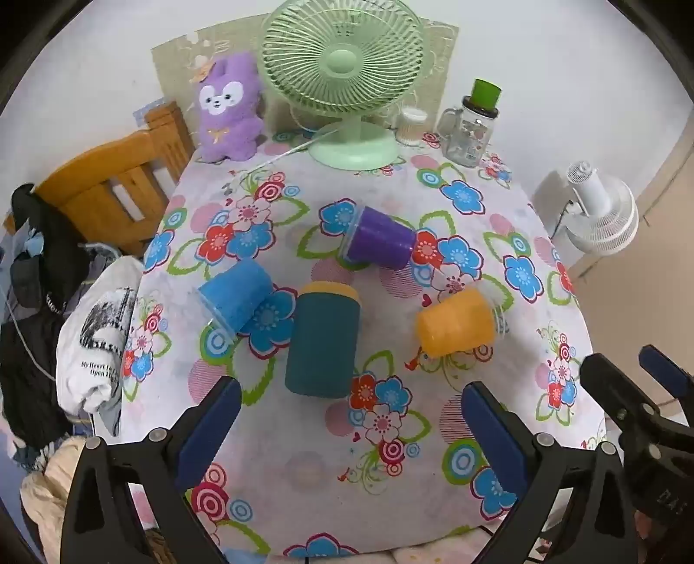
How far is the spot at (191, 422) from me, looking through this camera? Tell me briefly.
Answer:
Around 7.1cm.
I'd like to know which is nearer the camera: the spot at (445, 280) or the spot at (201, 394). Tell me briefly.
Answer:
The spot at (201, 394), I think.
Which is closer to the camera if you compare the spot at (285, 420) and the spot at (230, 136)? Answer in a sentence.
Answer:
The nearer one is the spot at (285, 420).
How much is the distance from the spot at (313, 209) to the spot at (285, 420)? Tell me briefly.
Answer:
Around 29.6cm, point to point.
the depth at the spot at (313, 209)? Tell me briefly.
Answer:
38.6cm, roughly.
